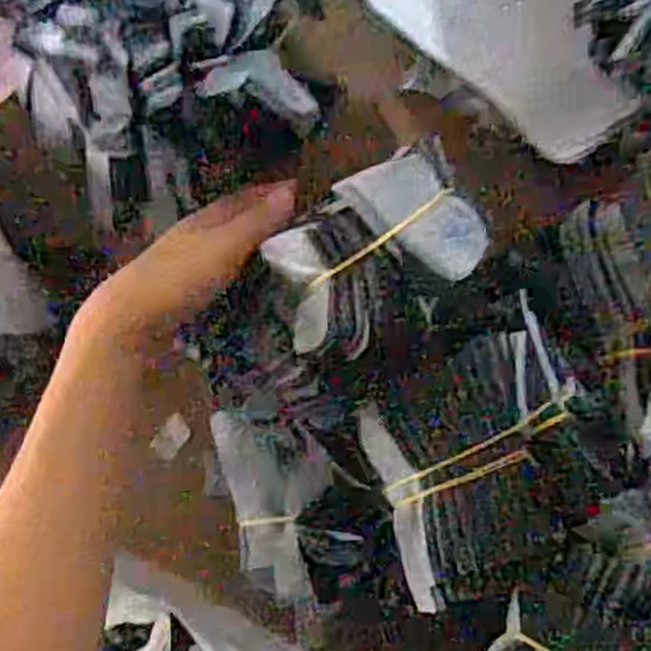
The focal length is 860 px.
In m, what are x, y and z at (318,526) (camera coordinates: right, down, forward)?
(-0.005, 0.122, 0.510)

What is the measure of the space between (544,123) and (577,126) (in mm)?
23

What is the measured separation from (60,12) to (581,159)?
347mm

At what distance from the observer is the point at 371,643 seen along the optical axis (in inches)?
19.23

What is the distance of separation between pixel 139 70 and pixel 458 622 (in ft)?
1.143

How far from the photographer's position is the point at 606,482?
0.497 m

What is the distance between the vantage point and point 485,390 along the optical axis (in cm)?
50.0

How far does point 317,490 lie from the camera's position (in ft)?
1.680

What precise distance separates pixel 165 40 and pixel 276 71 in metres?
0.066

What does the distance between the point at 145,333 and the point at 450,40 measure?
331 mm

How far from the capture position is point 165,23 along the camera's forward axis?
454mm

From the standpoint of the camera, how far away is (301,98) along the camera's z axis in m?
0.505

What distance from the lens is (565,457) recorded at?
19.96 inches

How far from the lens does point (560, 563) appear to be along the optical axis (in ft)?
1.587

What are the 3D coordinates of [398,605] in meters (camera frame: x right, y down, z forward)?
(0.041, 0.162, 0.486)

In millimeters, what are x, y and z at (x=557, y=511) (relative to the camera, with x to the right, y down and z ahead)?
(132, 108, 494)

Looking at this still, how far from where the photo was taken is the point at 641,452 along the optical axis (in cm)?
49.9

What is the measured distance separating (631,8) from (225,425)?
364mm
